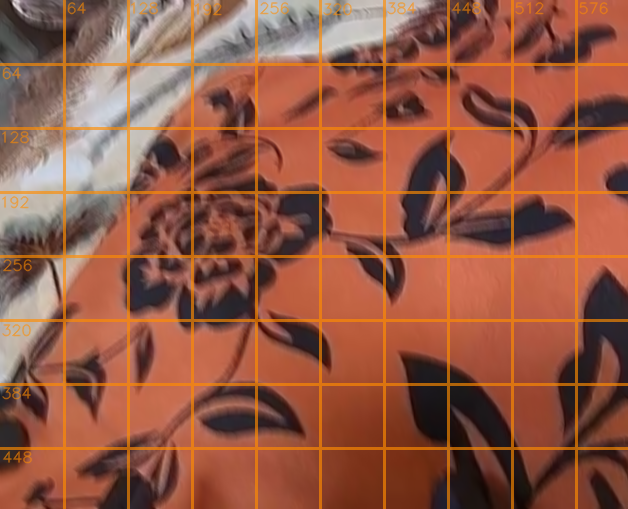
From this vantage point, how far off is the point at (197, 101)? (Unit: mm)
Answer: approximately 265 millimeters
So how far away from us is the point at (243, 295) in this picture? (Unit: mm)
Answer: approximately 173 millimeters
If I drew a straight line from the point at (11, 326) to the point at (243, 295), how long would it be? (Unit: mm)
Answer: approximately 220 millimeters
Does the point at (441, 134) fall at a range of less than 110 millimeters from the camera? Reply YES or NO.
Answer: NO
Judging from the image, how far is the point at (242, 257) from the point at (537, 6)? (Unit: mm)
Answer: approximately 141 millimeters
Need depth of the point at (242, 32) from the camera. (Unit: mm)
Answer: approximately 427 millimeters
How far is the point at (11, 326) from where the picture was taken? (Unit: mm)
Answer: approximately 319 millimeters
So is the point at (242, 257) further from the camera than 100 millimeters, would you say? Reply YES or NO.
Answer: YES
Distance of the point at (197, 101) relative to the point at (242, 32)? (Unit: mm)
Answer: approximately 191 millimeters
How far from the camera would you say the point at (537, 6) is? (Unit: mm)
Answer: approximately 191 millimeters
